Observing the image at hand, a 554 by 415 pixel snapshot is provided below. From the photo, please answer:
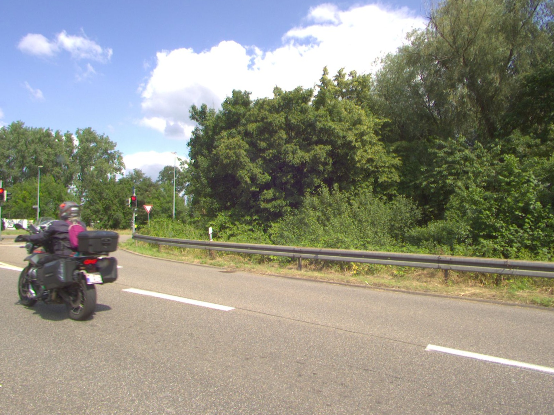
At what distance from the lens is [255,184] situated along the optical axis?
2169cm

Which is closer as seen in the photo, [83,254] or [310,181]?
[83,254]

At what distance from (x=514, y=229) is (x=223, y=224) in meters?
15.8

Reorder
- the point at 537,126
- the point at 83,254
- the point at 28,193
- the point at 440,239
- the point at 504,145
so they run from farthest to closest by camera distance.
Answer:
the point at 28,193, the point at 537,126, the point at 504,145, the point at 440,239, the point at 83,254

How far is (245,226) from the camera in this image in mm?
21951

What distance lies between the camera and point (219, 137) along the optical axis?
2570 cm

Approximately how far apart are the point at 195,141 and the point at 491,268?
27.6m

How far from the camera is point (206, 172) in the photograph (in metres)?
27.7

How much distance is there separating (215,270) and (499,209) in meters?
8.96

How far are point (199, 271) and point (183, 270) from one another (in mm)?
474

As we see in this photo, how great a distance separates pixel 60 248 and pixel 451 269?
300 inches

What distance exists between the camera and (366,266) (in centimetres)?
997

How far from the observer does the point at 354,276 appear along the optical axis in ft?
30.7

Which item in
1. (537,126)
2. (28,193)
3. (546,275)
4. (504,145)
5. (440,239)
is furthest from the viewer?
(28,193)

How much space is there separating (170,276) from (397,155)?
18871 mm

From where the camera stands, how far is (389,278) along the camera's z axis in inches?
355

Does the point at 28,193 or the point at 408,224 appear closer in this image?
the point at 408,224

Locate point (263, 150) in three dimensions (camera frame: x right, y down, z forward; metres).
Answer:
(-0.98, -3.86, 25.00)

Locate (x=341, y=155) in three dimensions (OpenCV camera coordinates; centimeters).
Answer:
(437, -342, 2400)

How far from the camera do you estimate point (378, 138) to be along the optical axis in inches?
903

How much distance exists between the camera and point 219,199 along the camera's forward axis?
27.9 m

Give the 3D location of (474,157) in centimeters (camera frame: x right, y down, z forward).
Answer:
(1029, -251, 1836)
